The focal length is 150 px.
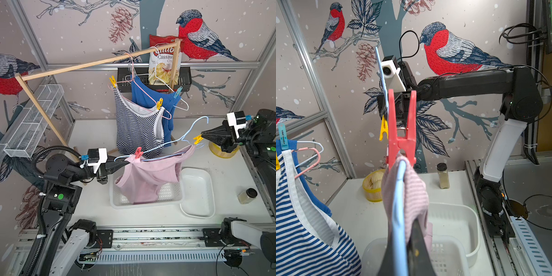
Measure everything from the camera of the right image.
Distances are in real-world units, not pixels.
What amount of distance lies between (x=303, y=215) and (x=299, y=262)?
0.261ft

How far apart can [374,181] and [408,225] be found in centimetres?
77.3

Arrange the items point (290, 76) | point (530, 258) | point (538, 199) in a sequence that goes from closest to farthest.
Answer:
point (530, 258)
point (538, 199)
point (290, 76)

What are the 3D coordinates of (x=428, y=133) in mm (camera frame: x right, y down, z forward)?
(74, -23, 855)

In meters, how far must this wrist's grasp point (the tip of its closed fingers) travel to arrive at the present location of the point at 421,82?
0.402

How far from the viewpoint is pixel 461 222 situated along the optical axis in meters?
0.556

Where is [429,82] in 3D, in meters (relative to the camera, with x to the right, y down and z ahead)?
(0.042, -0.146, 0.434)

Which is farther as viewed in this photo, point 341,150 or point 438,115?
point 341,150

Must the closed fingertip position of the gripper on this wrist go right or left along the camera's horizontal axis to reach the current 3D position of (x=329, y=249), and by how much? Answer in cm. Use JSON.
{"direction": "left", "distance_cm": 15.9}

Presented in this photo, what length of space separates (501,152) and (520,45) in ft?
1.547

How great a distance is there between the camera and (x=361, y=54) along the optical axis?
734 millimetres

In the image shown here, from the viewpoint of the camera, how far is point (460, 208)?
0.553 m

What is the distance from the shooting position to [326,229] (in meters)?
0.307

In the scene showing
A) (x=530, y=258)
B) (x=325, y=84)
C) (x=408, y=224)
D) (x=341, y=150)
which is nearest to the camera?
(x=408, y=224)

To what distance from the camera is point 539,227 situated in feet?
1.671

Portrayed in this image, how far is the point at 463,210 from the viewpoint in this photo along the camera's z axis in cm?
54.5

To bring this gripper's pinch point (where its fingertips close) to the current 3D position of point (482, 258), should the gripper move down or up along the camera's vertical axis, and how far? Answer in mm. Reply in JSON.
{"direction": "down", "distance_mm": 273}

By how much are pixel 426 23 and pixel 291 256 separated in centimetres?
81.1

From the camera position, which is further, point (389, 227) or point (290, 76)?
point (290, 76)

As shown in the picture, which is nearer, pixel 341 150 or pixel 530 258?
pixel 530 258

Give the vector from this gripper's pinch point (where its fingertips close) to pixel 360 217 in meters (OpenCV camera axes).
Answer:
(-0.233, 0.278, 0.579)

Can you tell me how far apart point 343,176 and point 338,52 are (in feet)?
2.276

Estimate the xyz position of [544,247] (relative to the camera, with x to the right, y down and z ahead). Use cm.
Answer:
(35.2, 28.1, 45.8)

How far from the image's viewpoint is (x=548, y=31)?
48.0cm

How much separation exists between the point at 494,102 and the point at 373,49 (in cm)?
61.5

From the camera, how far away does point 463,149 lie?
86.5 centimetres

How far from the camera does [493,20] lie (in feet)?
2.072
